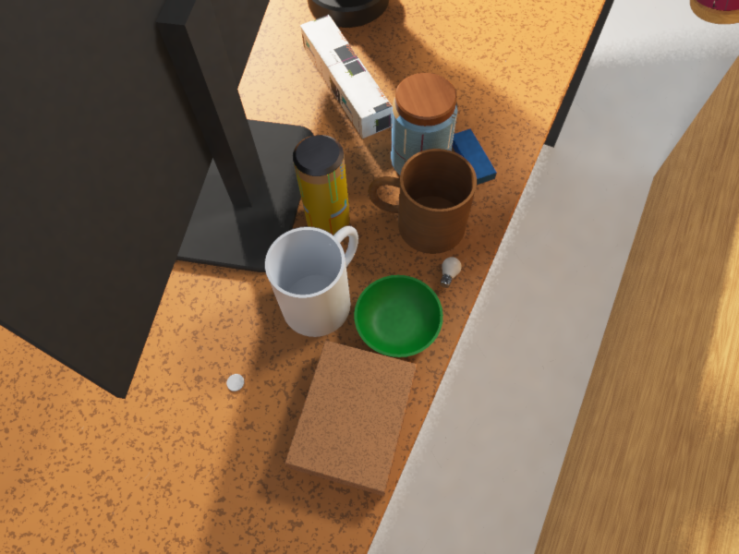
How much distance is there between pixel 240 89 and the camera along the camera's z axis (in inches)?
32.10

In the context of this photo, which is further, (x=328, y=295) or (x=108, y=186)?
(x=328, y=295)

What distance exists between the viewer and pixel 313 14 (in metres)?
0.87

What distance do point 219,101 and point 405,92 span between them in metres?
0.21

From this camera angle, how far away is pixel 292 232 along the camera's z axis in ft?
1.92

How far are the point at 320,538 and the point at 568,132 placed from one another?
1.75m

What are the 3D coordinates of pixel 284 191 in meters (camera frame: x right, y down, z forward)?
(-0.106, -0.107, 0.724)

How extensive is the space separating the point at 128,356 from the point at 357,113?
0.41 metres

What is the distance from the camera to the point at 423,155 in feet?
2.12

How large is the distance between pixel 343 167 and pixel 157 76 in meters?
0.20

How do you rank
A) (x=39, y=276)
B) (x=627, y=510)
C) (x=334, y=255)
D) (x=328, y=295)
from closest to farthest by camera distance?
(x=39, y=276) → (x=328, y=295) → (x=334, y=255) → (x=627, y=510)

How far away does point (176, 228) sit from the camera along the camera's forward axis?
1.883 ft

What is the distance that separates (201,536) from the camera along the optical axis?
0.56 metres

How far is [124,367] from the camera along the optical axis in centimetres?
51.0

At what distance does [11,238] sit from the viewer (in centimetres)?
35.0

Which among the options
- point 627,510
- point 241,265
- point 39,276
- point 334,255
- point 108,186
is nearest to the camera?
point 39,276

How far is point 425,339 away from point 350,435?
0.14 meters

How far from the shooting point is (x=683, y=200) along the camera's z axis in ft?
4.53

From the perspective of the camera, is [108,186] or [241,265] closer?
[108,186]

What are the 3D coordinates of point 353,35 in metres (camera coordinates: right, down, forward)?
(-0.024, -0.358, 0.858)

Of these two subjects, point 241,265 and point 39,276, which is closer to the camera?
point 39,276

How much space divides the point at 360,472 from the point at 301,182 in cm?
29.8

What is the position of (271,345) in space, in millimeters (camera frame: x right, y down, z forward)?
(-110, 77, 645)
